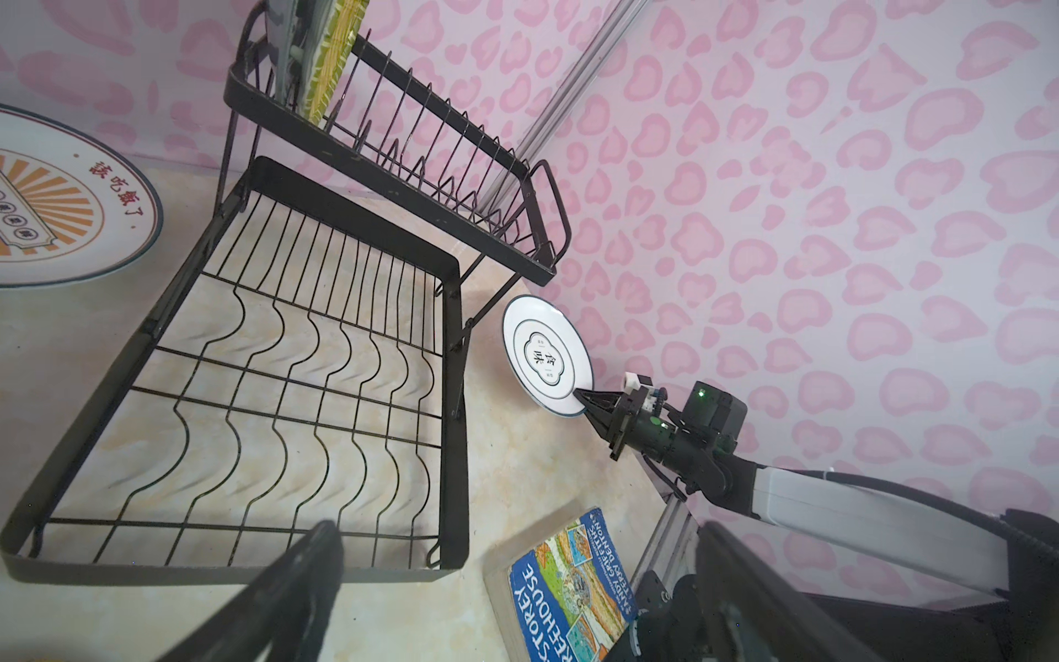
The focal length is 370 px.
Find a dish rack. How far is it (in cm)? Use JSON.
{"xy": [273, 412], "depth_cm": 35.2}
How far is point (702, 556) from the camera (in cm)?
9.2
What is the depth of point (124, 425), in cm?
28.5
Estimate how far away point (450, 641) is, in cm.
35.3
